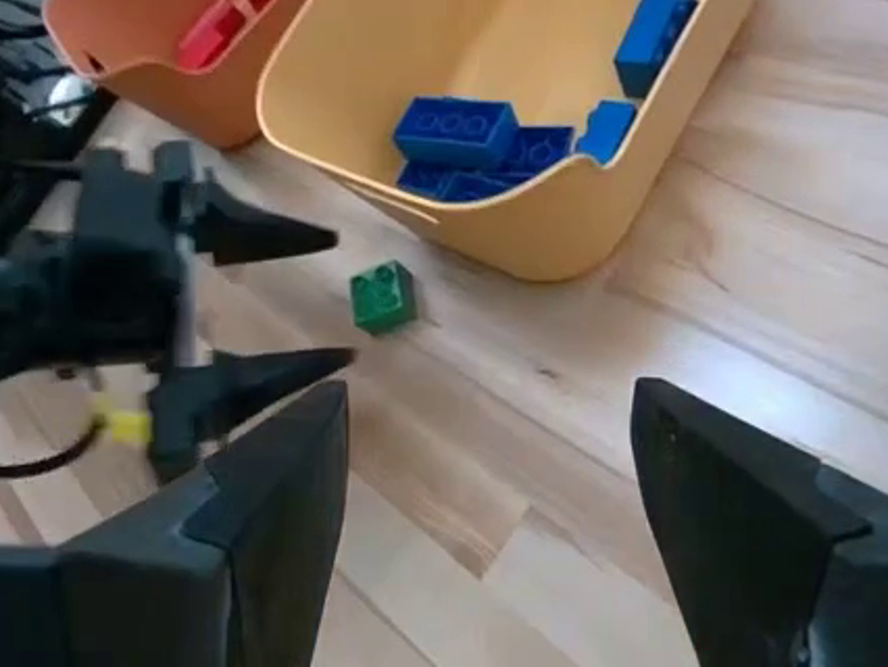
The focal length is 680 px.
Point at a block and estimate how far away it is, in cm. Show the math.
Pixel: (384, 297)
Edges: (378, 265), (389, 332)
Span in pixels = sqrt((389 - 378)^2 + (332 - 265)^2) = 68 px
Real span: about 4.0 cm
Distance from the camera = focal length * real span / span in pixels = 680 * 4.0 / 68 = 40.0 cm
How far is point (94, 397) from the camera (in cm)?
49.8
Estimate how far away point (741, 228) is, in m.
0.328
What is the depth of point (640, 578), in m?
0.291
